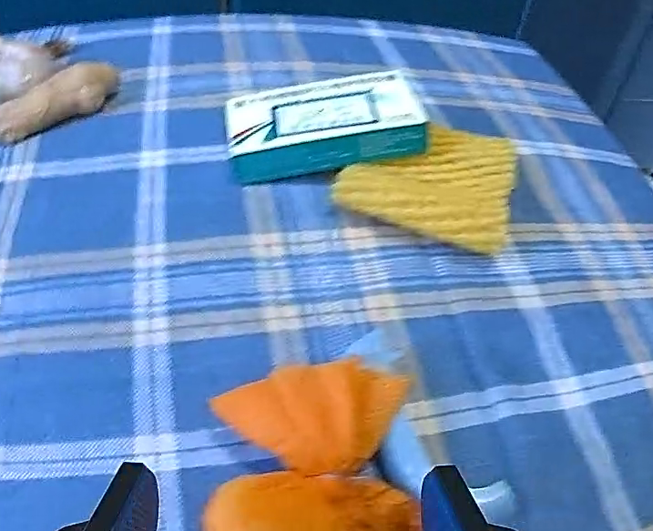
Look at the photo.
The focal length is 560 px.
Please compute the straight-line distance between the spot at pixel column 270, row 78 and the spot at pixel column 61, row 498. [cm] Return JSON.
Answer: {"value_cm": 25.7}
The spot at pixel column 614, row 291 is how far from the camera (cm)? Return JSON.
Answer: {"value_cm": 24.5}
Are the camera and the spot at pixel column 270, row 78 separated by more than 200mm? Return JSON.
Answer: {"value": true}
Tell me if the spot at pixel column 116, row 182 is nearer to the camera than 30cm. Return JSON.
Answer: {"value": true}
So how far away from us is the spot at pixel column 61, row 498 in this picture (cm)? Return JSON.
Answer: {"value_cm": 14.5}
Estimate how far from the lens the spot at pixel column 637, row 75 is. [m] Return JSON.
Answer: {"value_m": 1.029}
